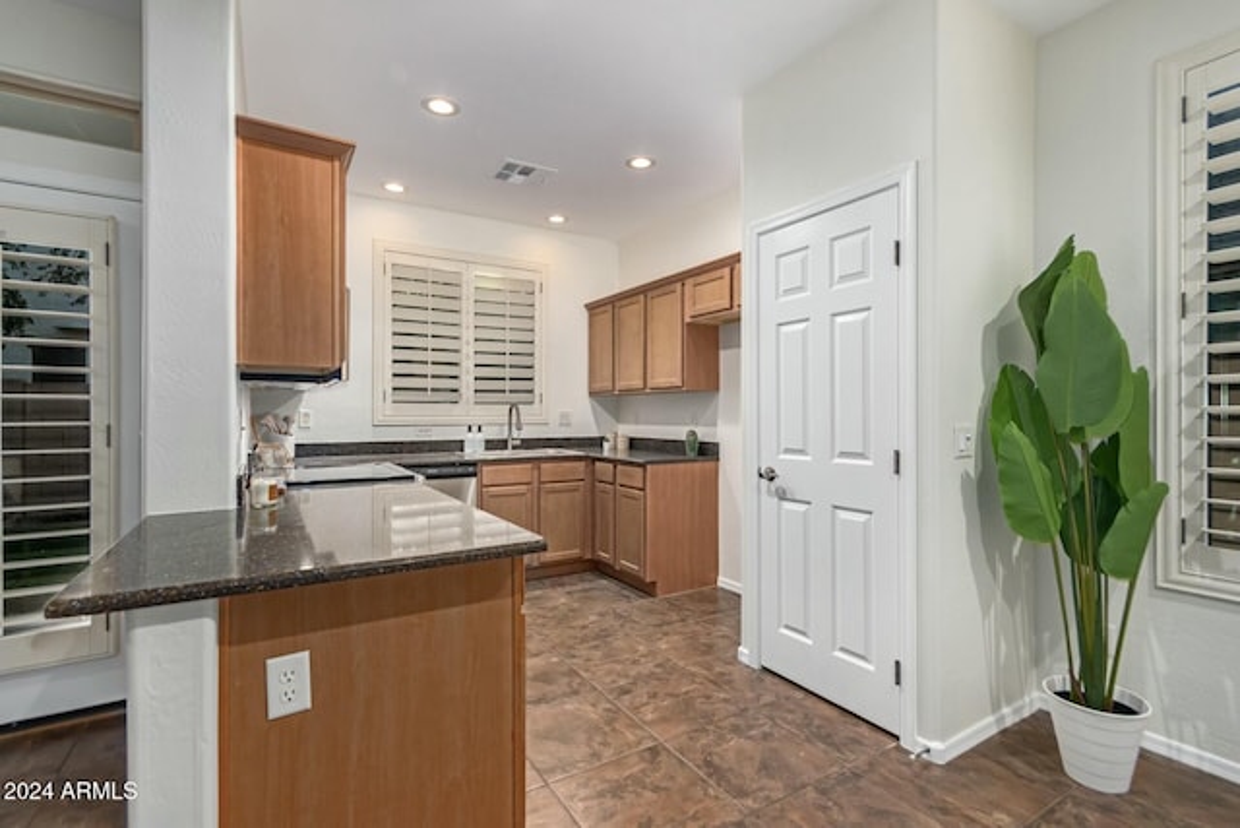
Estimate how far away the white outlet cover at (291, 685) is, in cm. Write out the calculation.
Edge pixels: (289, 653), (289, 715)
Real size ≈ 13.7 cm
Size in the image = 715 − 653 = 62 px
Focal length ≈ 610 px
Depth = focal length × real size ÷ size in the image = 610 × 13.7 ÷ 62 = 134.8 cm
